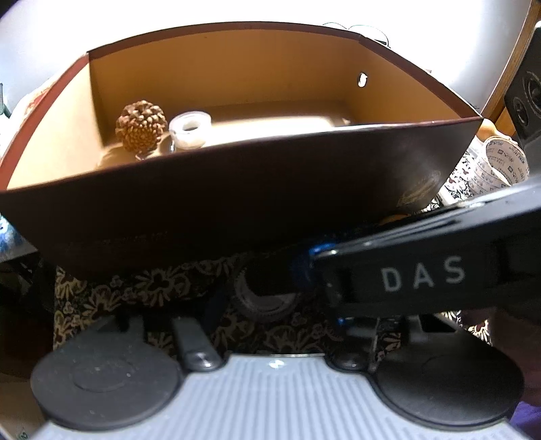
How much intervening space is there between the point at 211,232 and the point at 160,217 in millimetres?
32

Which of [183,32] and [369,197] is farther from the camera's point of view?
[183,32]

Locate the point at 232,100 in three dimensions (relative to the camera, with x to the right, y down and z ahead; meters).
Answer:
(-0.054, -0.147, 0.268)

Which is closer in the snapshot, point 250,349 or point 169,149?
point 250,349

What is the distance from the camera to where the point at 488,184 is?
20.5 cm

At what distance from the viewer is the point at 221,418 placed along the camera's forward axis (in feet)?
0.13

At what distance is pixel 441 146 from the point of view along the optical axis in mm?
125

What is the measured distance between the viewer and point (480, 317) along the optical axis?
14.9 cm

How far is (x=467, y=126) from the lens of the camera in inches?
4.61

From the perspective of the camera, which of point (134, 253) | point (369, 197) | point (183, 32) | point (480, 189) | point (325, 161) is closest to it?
point (325, 161)

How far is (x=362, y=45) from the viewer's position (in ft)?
0.74

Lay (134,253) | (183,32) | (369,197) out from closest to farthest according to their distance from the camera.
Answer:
(134,253) → (369,197) → (183,32)

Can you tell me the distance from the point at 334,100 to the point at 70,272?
1.123 ft

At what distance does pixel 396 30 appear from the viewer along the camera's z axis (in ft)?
1.81

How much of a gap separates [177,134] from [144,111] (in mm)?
41

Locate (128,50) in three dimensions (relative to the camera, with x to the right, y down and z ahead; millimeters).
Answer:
(-152, -176, 173)

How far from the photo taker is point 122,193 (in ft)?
0.28

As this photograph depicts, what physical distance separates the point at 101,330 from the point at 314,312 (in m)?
0.12

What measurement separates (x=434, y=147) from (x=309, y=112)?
7.26 inches

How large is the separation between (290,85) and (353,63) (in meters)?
0.08

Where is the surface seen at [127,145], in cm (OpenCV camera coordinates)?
(-14.4, -7.6, 19.9)

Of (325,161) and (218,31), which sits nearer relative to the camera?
(325,161)

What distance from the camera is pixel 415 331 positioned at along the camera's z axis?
0.07 m
